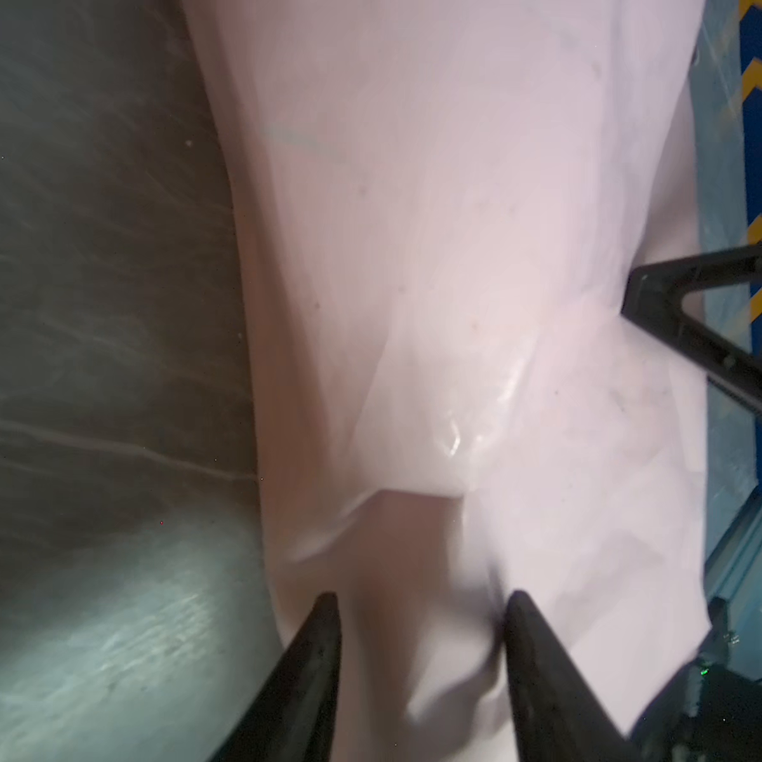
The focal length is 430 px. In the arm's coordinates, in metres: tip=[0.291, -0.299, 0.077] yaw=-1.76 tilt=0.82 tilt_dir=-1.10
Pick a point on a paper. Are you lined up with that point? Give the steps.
Paper: pixel (436, 294)
Going straight down, the gripper lands at: (419, 621)
Error right in the image ≈ -0.015 m (measured in the arm's xy plane; from this camera angle, the point appears right of the landing spot)
Error up in the image ≈ 0.062 m
Image right, in the arm's axes = (cos(yaw), sin(yaw)) = (cos(-1.76), sin(-1.76)) = (-0.188, -0.982)
Image up, in the arm's axes = (-sin(yaw), cos(yaw)) = (0.982, -0.188)
Move = error right × image right + error up × image up = -0.015 × (-0.188, -0.982) + 0.062 × (0.982, -0.188) = (0.064, 0.003) m
Goal = tip + move = (0.291, -0.299) + (0.064, 0.003) = (0.355, -0.296) m
Distance to move = √(0.064² + 0.003²) = 0.064 m
Lined up (within 0.02 m)? 0.064 ≥ 0.02, so no
